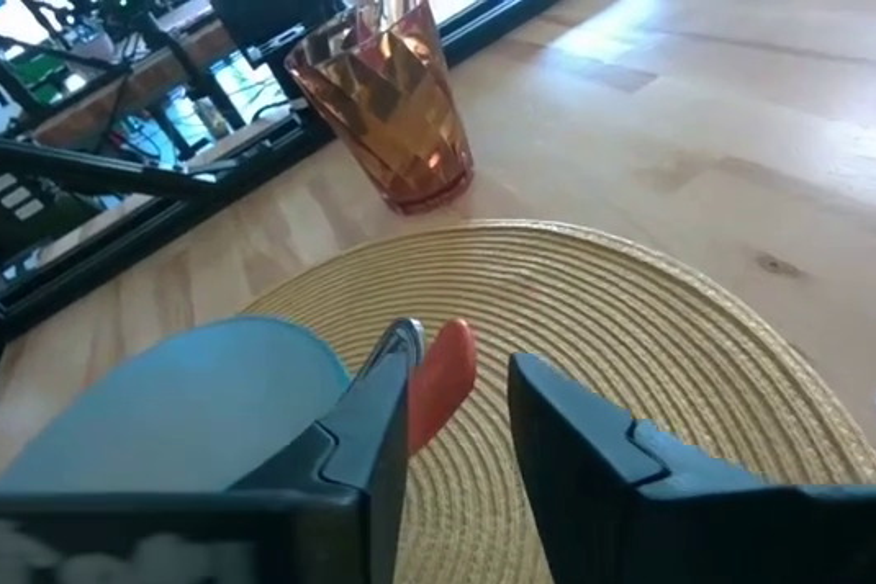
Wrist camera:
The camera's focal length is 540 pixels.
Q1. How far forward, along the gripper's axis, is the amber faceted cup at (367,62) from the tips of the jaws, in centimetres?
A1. 20.6 cm.

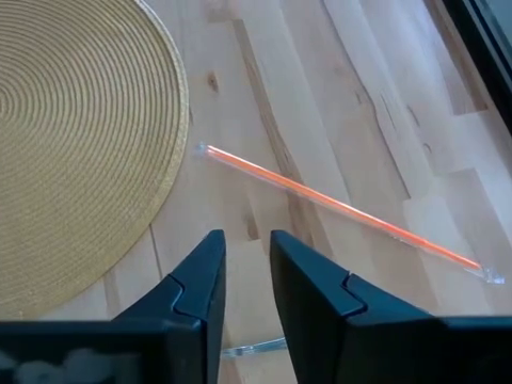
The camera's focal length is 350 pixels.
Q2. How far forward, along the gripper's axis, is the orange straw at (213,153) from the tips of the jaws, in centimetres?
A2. 20.5 cm.

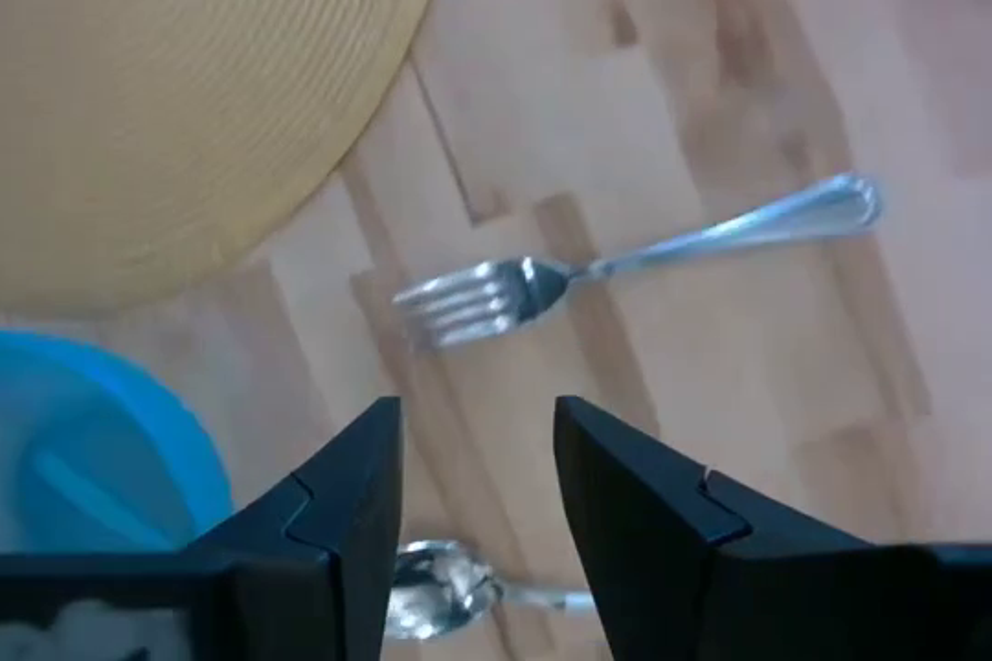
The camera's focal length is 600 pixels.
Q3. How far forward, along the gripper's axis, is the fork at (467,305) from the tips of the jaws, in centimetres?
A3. 14.0 cm.

